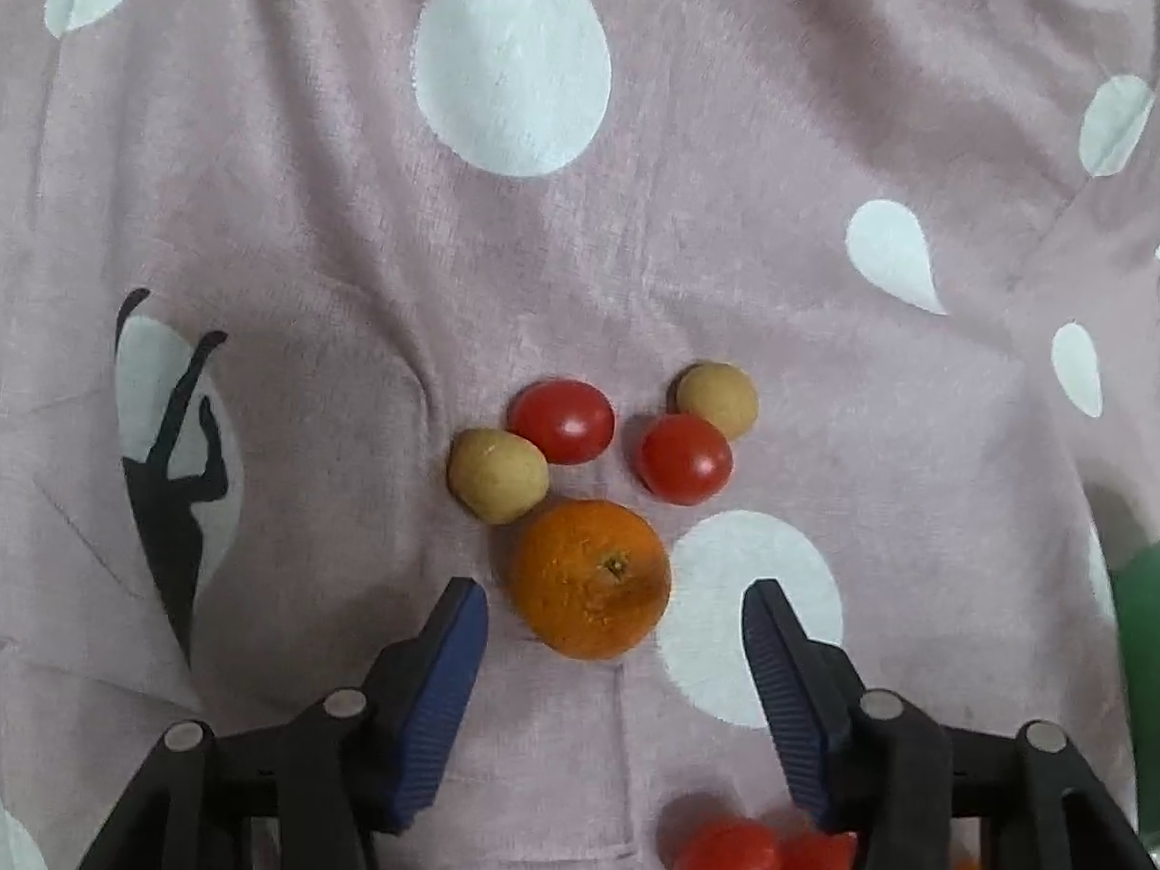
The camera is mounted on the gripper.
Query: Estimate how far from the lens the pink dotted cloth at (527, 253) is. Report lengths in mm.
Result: About 160 mm from the camera.
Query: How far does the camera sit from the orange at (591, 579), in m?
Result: I'd say 0.132 m.
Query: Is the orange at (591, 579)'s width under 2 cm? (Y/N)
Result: N
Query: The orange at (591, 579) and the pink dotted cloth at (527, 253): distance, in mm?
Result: Roughly 93 mm in a straight line.
